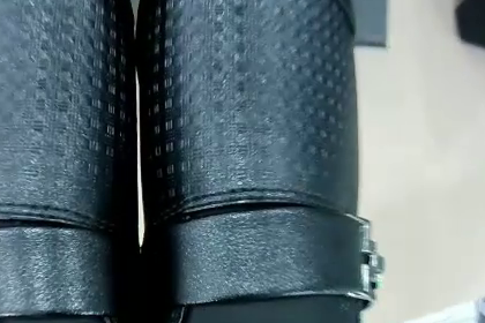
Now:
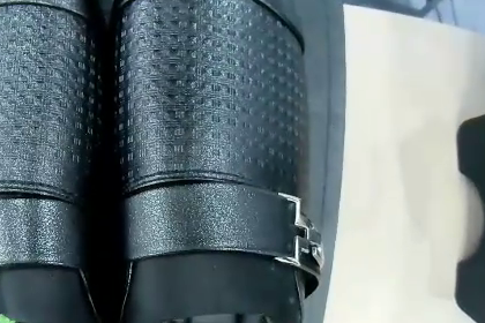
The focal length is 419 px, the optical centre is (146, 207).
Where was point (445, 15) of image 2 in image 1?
out of view
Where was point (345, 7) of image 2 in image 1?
out of view
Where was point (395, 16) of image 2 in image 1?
out of view
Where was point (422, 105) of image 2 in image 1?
out of view
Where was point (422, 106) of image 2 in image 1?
out of view
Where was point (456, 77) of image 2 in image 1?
out of view
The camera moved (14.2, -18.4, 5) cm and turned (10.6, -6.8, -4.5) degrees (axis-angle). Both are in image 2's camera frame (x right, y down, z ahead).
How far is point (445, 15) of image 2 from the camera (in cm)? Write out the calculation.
In image 1: out of view, so can't triangulate
Depth by eye ≈ 103.6 cm
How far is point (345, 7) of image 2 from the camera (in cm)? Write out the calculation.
In image 1: out of view, so can't triangulate
Depth by eye ≈ 29.5 cm
